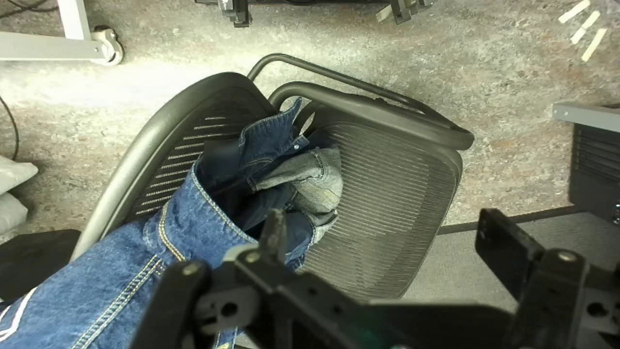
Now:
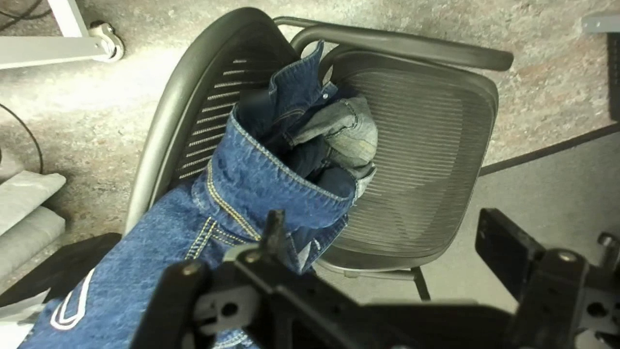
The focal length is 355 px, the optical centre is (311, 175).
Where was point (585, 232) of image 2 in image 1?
hidden
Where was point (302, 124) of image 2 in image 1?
[268, 171]
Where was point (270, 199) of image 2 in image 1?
[214, 248]
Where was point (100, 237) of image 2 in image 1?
[59, 232]
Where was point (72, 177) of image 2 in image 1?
[45, 168]
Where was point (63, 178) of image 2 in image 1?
[35, 168]
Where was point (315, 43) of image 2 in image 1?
[293, 99]
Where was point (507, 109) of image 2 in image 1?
[476, 176]
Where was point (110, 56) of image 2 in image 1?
[108, 60]
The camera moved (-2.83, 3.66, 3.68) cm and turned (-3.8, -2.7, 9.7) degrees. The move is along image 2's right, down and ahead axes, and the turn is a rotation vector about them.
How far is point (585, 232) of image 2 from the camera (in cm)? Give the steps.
In image 1: hidden, so can't triangulate
Estimated depth ~ 146.7 cm
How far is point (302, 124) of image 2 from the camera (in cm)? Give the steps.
In image 1: (268, 171)
Lens distortion: small
Without the rotation = (268, 171) rotated by (3.8, 2.7, -9.7) degrees = (283, 153)
Disparity in y = 153 - 124 = 29 px
Pixels from centre = 153 - 175 = -22 px
Depth = (focal length * move down - pixels from centre * move ahead) / disparity = (355 * 3.66 - (-22) * 3.68) / 29 = (1299.3 - (-80.96)) / 29 = 1380.26 / 29 = 47.6 cm
